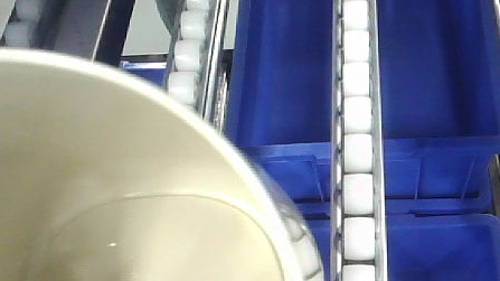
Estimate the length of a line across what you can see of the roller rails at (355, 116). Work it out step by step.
Real size ≈ 3.8 cm
Edge pixels: (332, 116), (380, 116)
Apparent size = 380 − 332 = 48 px
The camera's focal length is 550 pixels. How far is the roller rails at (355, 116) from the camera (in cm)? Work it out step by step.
Distance = focal length × real size ÷ apparent size = 550 × 3.8 ÷ 48 = 43.5 cm
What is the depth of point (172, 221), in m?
0.177
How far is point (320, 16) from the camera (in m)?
0.990
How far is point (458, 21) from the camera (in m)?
0.915
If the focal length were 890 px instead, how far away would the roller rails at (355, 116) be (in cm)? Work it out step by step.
Distance = focal length × real size ÷ apparent size = 890 × 3.8 ÷ 48 = 70.5 cm
